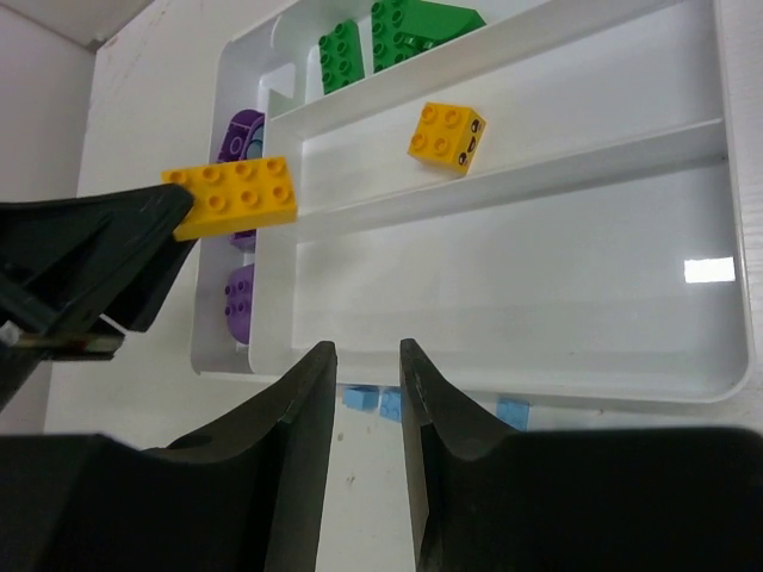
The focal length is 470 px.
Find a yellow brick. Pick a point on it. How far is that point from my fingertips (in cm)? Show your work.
Where the fingertips would meet: at (367, 350), depth ≈ 14.9 cm
Yellow brick: at (242, 196), depth ≈ 23.5 cm
Ahead = object depth − fingertip depth = 23.5 − 14.9 = 8.6 cm
Right of the fingertips ≈ -6.5 cm
Down from the fingertips ≈ -6.6 cm
Total distance = √(ahead² + right² + down²) = √(8.6² + (-6.5)² + (-6.6)²) = 12.6 cm
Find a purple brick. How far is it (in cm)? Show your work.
Location: (240, 291)
Edge pixels: (239, 269), (239, 341)
Apparent size = 341 − 269 = 72 px
Real size ≈ 5.5 cm
Depth = focal length × real size ÷ apparent size = 470 × 5.5 ÷ 72 = 35.9 cm
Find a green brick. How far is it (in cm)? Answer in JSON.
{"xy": [340, 47], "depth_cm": 33.1}
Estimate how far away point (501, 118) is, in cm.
25.9
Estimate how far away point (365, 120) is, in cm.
32.3
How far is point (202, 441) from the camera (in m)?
0.073
